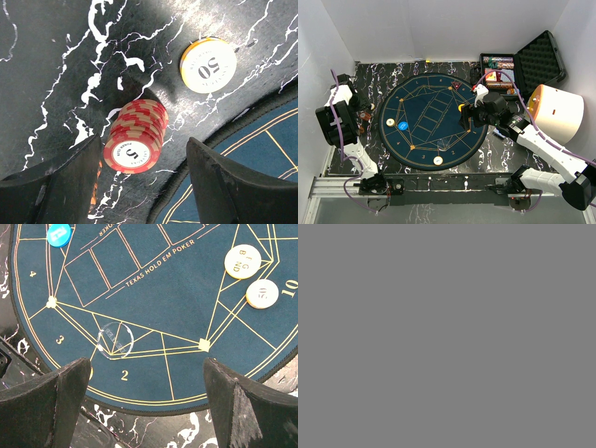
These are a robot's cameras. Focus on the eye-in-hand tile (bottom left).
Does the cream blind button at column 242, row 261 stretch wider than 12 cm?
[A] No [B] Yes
[A]
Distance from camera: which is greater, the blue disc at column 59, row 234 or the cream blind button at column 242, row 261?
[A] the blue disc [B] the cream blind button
[A]
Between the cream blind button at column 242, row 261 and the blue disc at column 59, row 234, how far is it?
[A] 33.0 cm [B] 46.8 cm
[A]
